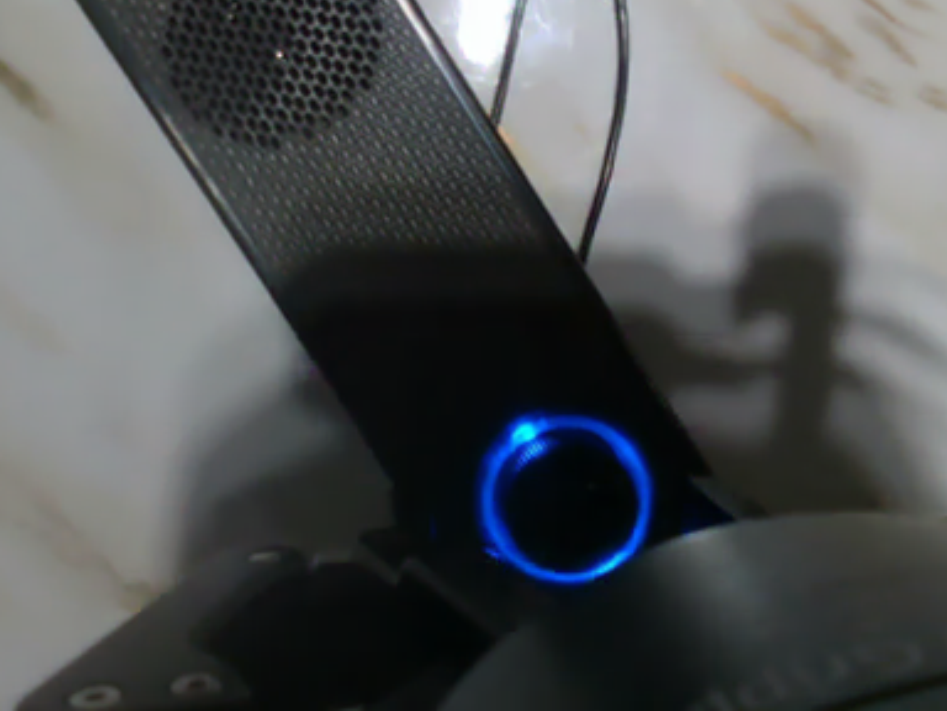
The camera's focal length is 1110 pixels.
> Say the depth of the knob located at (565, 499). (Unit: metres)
0.234
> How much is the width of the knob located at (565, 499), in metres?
0.035
